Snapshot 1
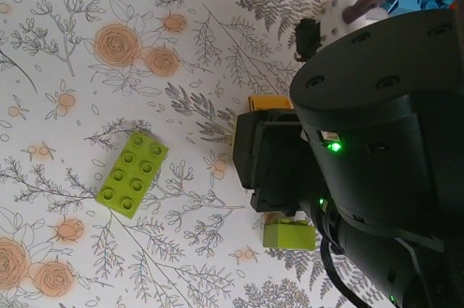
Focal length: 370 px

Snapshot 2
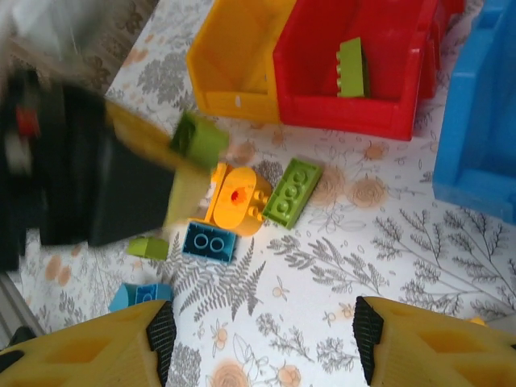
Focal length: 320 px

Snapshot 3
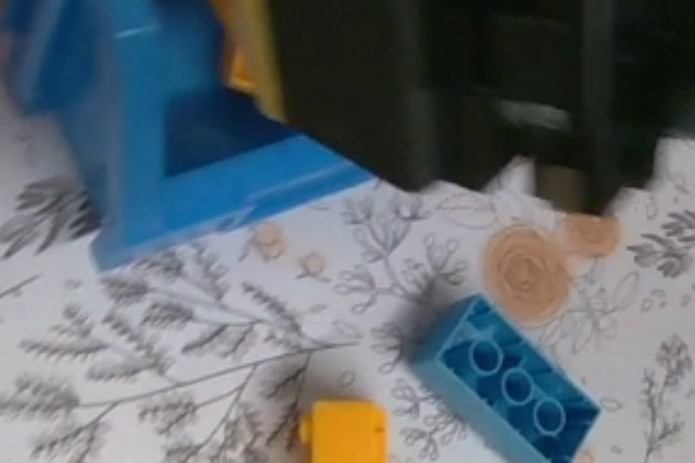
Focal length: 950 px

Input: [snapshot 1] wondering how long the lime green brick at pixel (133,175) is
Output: I'd say 6.4 centimetres.
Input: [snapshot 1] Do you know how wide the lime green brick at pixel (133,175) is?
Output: I'd estimate 3.2 centimetres.
